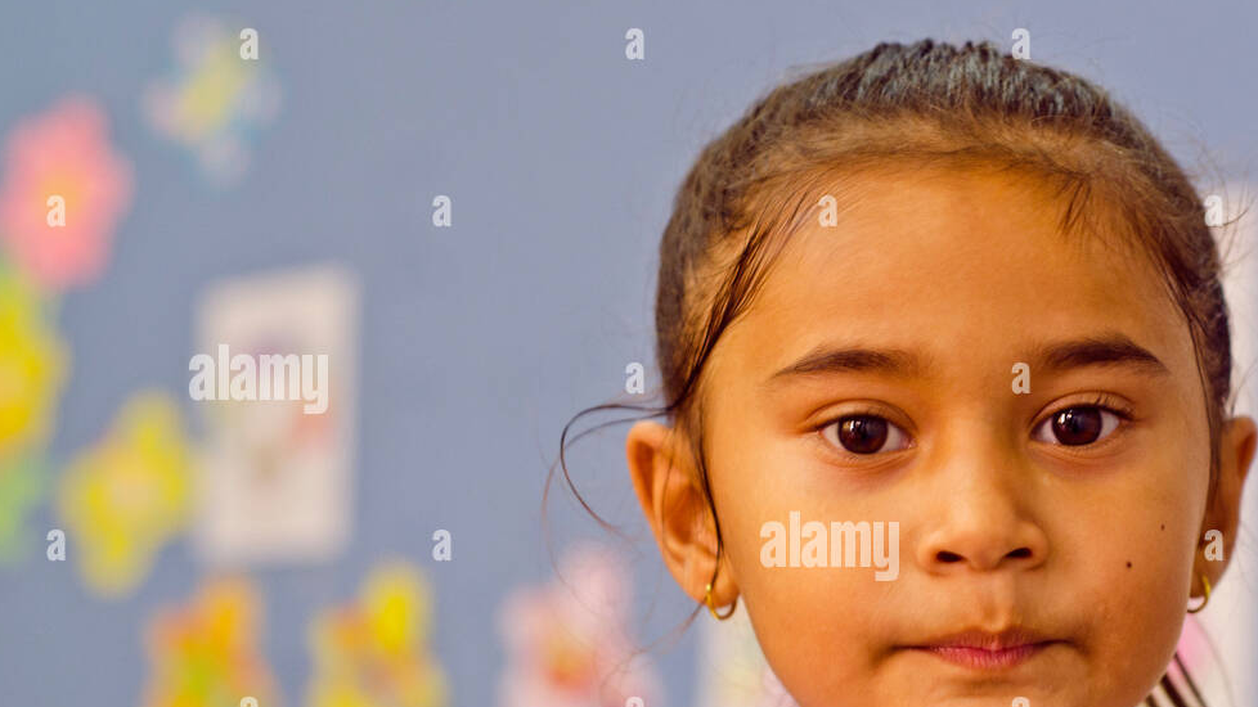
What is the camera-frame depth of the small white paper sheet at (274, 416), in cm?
223.2
